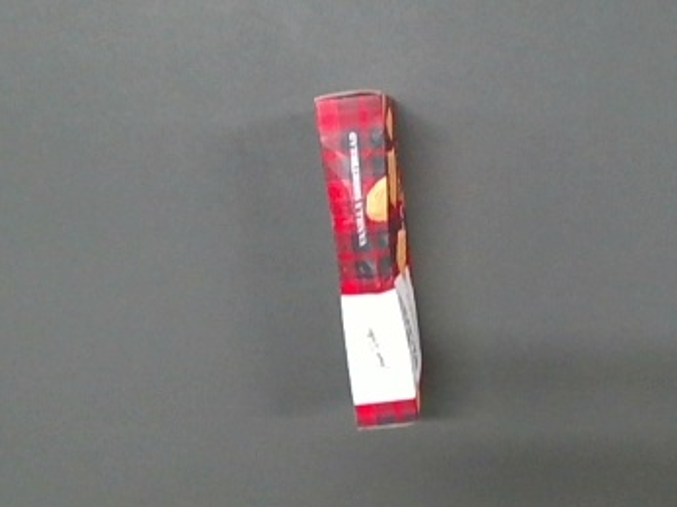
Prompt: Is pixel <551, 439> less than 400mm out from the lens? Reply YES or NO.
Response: NO.

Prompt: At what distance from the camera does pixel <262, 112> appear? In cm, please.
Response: 57cm.

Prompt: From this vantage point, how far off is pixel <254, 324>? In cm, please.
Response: 59cm.

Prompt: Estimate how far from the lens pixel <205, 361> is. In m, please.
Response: 0.60m.

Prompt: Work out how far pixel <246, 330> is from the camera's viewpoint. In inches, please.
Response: 23in.

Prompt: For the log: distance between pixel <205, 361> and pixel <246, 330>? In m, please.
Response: 0.04m.

